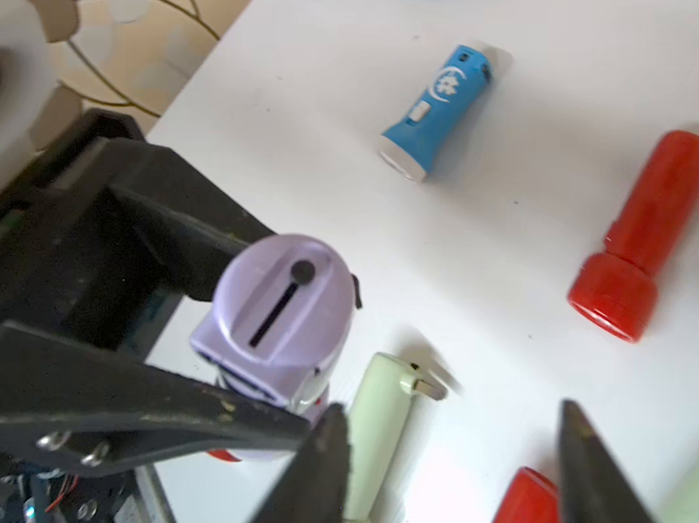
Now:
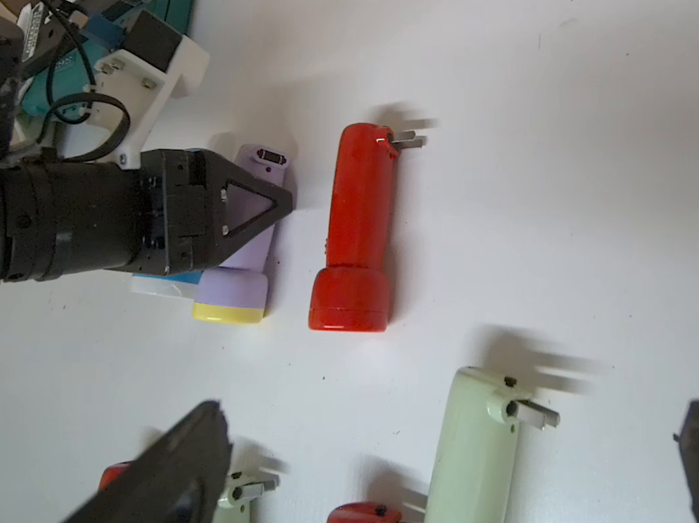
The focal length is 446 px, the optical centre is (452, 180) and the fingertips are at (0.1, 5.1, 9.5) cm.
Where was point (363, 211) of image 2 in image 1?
[665, 220]
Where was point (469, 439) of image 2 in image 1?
out of view
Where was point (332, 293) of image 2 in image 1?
[614, 284]
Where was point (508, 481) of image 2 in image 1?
out of view
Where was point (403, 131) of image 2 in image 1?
out of view
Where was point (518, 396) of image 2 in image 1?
out of view
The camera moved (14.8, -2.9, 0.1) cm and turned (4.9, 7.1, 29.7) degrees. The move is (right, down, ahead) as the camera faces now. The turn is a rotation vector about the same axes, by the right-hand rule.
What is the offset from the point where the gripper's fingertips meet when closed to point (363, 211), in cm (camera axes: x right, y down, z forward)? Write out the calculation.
In image 1: (665, 220)
Lens distortion: small
Corrected for the turn = (665, 220) rotated by (-4.9, -7.1, -29.7) degrees = (605, 162)
Shift in x = 605 − 363 = 242 px
Pixels from centre = 605 − 452 = 153 px
Depth = (focal length × move right − pixels from centre × move ahead) / shift = (446 × 14.8 − 153 × 0.1) / 242 = (6600.8 − 15.3) / 242 = 6585.5 / 242 = 27.2 cm
Right of the camera ≈ -5.5 cm
Down from the camera ≈ 1.7 cm
From the fingertips = (right, down, depth) − fingertips = (-5.5, 1.7, 27.2) − (0.1, 5.1, 9.5) = (-5.6, -3.4, 17.7) cm
Between the fingers? no
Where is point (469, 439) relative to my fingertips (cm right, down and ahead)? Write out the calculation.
In image 1: out of view, so can't triangulate
Depth by eye ≈ 20.7 cm
Right of the camera ≈ 0.8 cm
Down from the camera ≈ 11.3 cm
From the fingertips = (right, down, depth) − fingertips = (0.8, 11.3, 20.7) − (0.1, 5.1, 9.5) = (0.7, 6.2, 11.2) cm
Between the fingers? no
